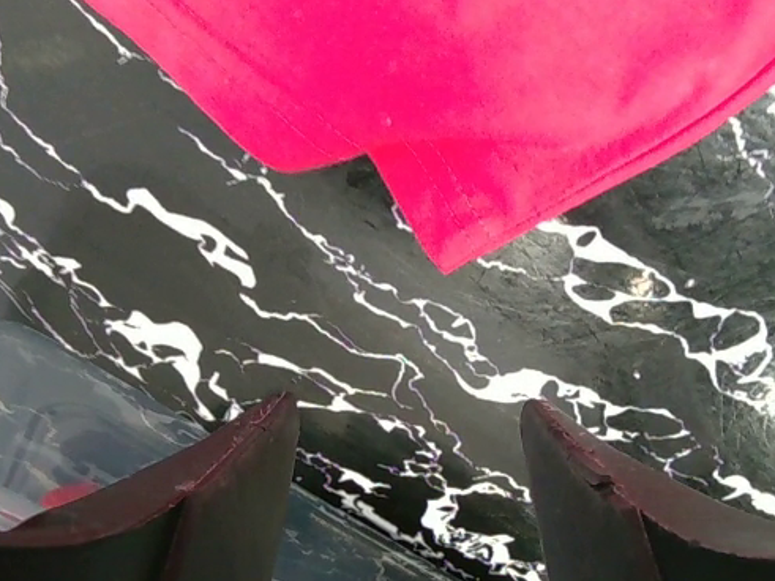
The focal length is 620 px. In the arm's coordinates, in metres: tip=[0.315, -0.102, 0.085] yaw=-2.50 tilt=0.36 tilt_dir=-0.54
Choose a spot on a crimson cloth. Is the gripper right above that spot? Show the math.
Crimson cloth: pixel (507, 81)
Where the gripper would land: (442, 278)
Offset right in the image ≈ 0.016 m
Offset up in the image ≈ 0.067 m
Image right, in the arm's axes = (cos(yaw), sin(yaw)) = (cos(-2.50), sin(-2.50)) = (-0.801, -0.598)
Image up, in the arm's axes = (-sin(yaw), cos(yaw)) = (0.598, -0.801)
Move = offset right · image right + offset up · image up = 0.016 · (-0.801, -0.598) + 0.067 · (0.598, -0.801) = (0.027, -0.063) m
Target = tip + move = (0.315, -0.102) + (0.027, -0.063) = (0.342, -0.165) m
Length of the move = √(0.027² + (-0.063)²) = 0.069 m
Lined up (within 0.02 m)? 0.069 ≥ 0.02, so no
